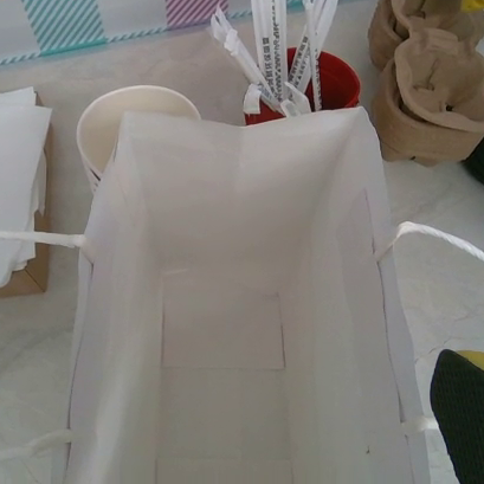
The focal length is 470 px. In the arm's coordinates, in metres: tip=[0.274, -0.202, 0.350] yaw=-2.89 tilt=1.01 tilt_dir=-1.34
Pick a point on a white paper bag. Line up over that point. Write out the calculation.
White paper bag: pixel (237, 354)
Going straight down, the gripper lands at: (191, 462)
Offset right in the picture ≈ 0.041 m
Offset up in the picture ≈ 0.086 m
Picture right, in the arm's axes = (cos(yaw), sin(yaw)) = (cos(-2.89), sin(-2.89)) = (-0.969, -0.249)
Picture up, in the arm's axes = (-sin(yaw), cos(yaw)) = (0.249, -0.969)
Move = offset right × picture right + offset up × picture up = 0.041 × (-0.969, -0.249) + 0.086 × (0.249, -0.969) = (-0.018, -0.094) m
Goal = tip + move = (0.274, -0.202) + (-0.018, -0.094) = (0.256, -0.296) m
Length of the move = √((-0.018)² + (-0.094)²) = 0.096 m
Lined up already (within 0.02 m)? 0.096 ≥ 0.02, so no
